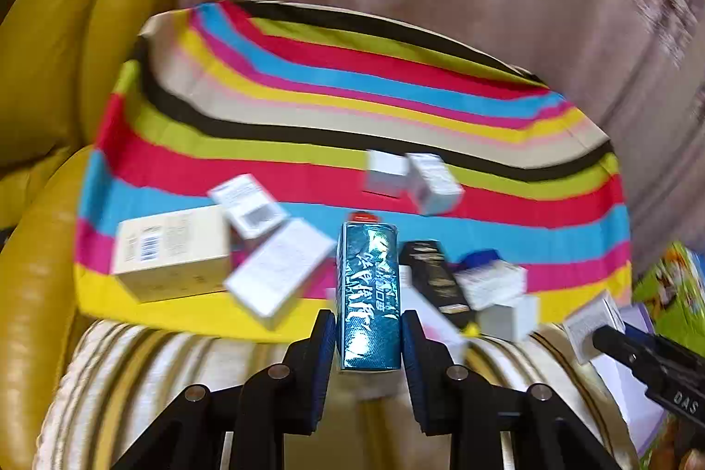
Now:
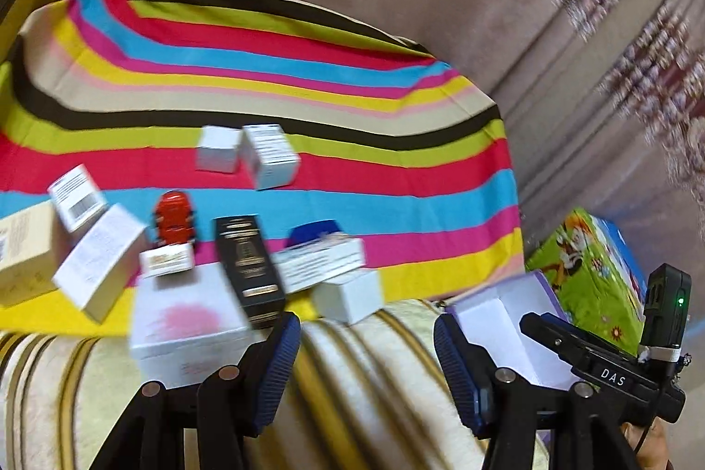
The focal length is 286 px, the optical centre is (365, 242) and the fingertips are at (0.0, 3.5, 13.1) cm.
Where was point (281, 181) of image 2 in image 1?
[444, 209]
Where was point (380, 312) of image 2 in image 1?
[533, 333]
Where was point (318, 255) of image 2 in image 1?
[496, 281]
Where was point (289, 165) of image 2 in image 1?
[455, 195]
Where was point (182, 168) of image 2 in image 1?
[348, 187]
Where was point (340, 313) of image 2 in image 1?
[507, 332]
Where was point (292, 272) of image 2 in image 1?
[477, 294]
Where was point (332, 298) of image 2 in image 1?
[502, 319]
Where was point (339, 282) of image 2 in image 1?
[512, 305]
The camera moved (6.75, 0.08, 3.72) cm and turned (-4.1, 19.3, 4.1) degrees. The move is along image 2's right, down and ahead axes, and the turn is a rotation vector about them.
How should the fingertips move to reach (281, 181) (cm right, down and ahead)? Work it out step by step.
In image 1: (444, 209)
Lens distortion: too large to triangulate
Depth by eye ≈ 29.4 cm
Right of the camera ≈ -9.0 cm
Down from the camera ≈ -6.5 cm
Offset = (right, down, depth) − fingertips = (-9.0, -6.5, 29.4) − (0.0, 3.5, 13.1) = (-9.0, -10.0, 16.3) cm
Is that point where the fingertips would close? no
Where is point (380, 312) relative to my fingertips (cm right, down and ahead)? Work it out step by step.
In image 1: (533, 333)
Lens distortion: too large to triangulate
Depth by eye ≈ 24.0 cm
Right of the camera = (x − centre x) × depth ÷ focal length = (380 − 365) × 24.0 ÷ 286 = 1.3 cm
Down from the camera = (y − centre y) × depth ÷ focal length = (312 − 242) × 24.0 ÷ 286 = 5.9 cm
Offset = (right, down, depth) − fingertips = (1.3, 5.9, 24.0) − (0.0, 3.5, 13.1) = (1.3, 2.4, 10.9) cm
Is that point where the fingertips would close? no
